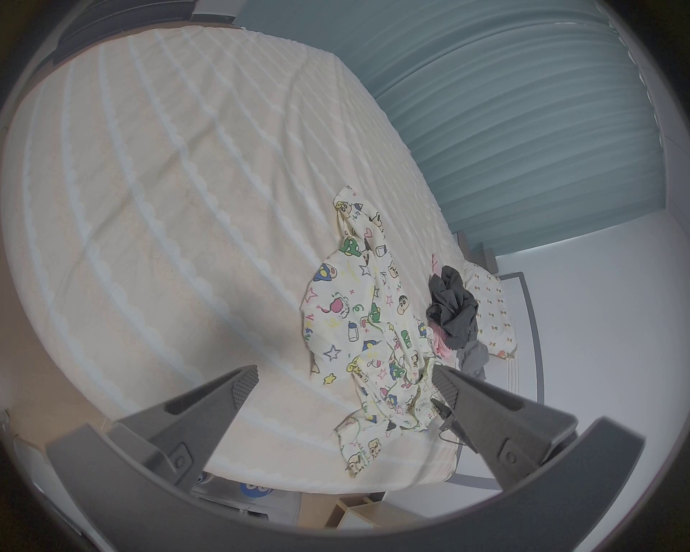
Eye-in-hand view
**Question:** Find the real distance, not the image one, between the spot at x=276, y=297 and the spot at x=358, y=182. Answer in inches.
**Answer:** 14.2

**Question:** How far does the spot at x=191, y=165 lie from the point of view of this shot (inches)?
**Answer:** 7.1

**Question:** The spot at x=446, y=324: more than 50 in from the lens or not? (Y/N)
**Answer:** N

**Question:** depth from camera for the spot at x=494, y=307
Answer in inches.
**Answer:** 39.8

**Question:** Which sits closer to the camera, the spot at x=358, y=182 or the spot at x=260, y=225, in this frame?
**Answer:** spot at x=260, y=225

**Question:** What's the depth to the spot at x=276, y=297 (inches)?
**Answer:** 9.6

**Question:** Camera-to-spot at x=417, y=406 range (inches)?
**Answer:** 15.8

